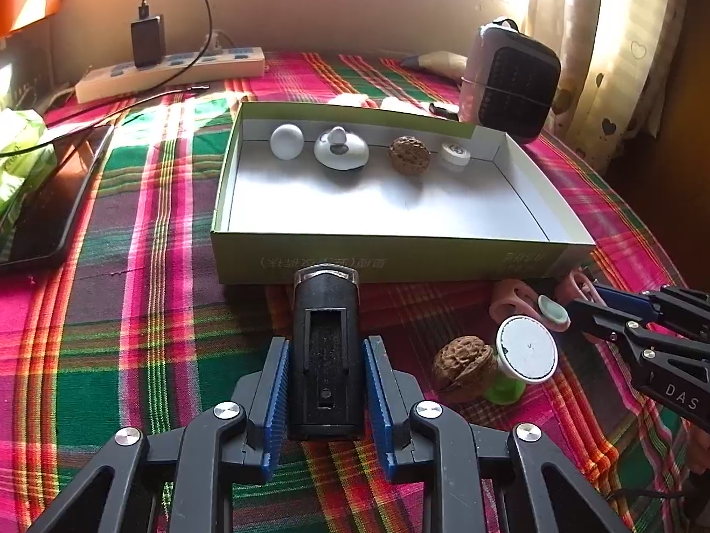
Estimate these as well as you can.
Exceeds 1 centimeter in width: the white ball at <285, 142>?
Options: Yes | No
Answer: Yes
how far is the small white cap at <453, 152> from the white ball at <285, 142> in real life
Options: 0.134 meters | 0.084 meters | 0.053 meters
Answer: 0.134 meters
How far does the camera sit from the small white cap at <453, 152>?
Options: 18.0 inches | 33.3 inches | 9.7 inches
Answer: 9.7 inches
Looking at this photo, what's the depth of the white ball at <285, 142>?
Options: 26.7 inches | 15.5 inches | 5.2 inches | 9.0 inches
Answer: 9.0 inches
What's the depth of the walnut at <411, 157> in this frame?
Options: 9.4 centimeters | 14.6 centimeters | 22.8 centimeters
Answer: 22.8 centimeters
